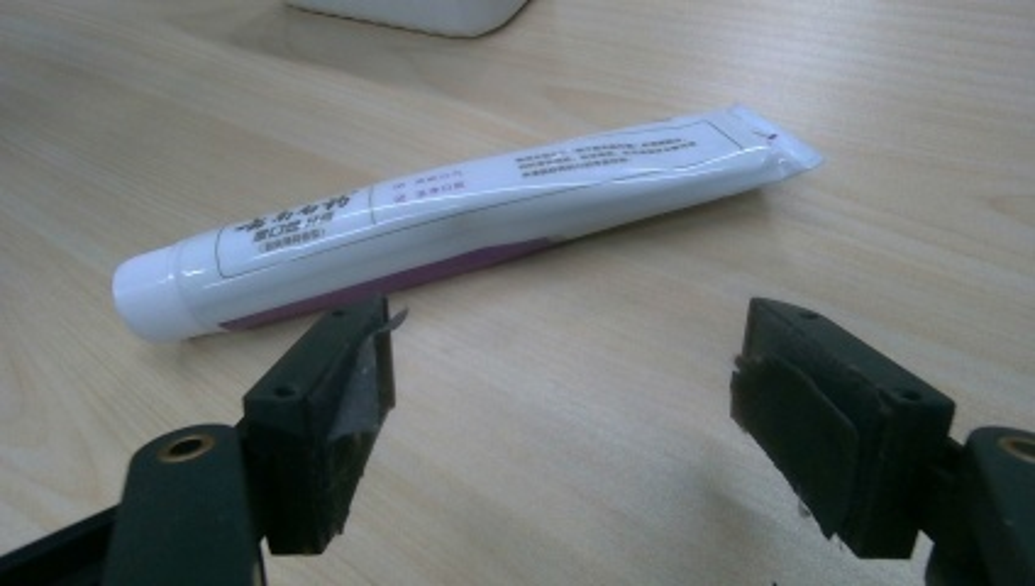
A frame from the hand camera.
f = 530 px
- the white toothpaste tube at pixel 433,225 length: 8 inches
